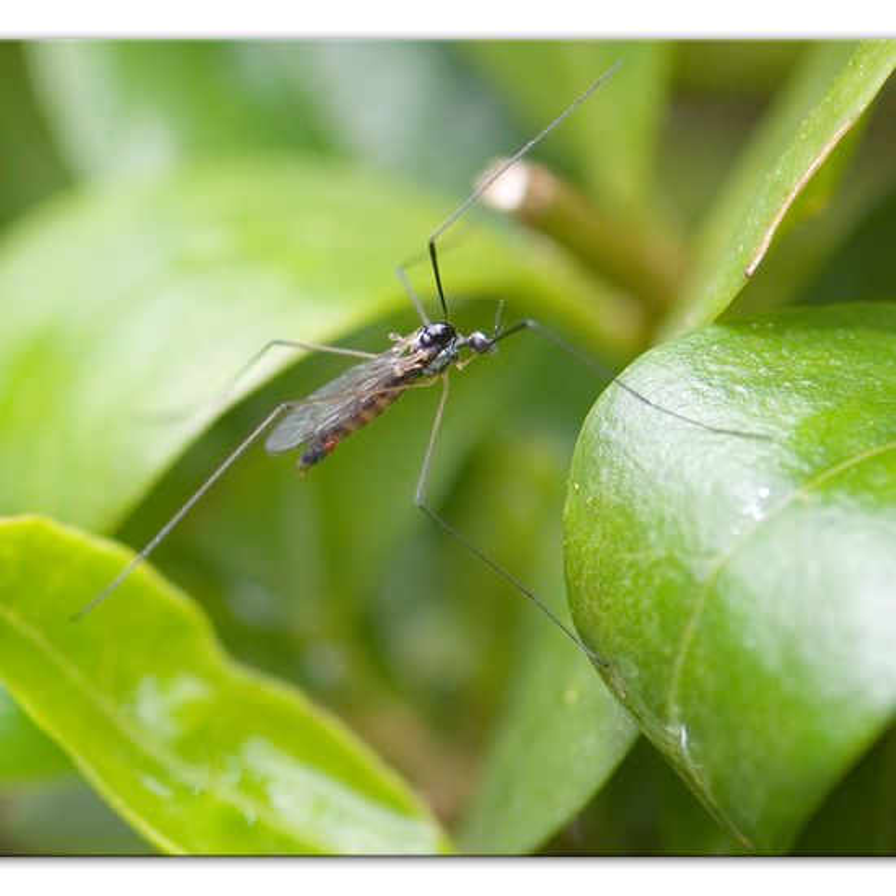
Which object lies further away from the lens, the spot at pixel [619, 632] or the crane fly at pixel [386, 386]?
The crane fly at pixel [386, 386]
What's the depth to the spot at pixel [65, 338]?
0.096 metres
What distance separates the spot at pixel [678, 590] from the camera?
0.069 metres
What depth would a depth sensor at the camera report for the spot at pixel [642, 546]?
0.070 metres
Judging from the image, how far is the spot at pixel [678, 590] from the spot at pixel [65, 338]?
0.038 metres
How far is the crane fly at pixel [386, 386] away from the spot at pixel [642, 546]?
0.028 metres
